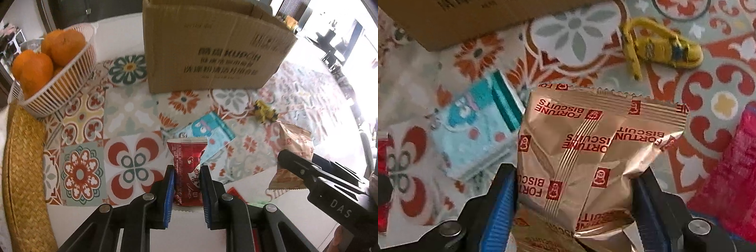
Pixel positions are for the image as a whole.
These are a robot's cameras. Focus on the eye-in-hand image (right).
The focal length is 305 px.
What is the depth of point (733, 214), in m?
0.143
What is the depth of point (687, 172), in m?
0.179
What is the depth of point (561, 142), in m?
0.111
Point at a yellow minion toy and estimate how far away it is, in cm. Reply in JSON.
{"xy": [660, 47], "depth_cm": 19.7}
